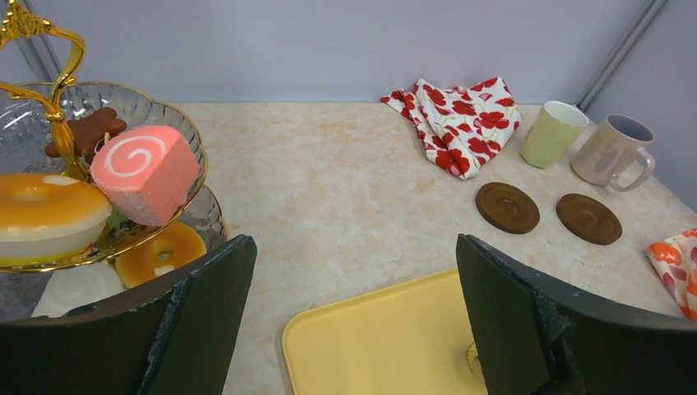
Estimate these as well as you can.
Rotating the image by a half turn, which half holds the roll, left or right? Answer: Right
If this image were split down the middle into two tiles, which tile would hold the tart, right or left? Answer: Left
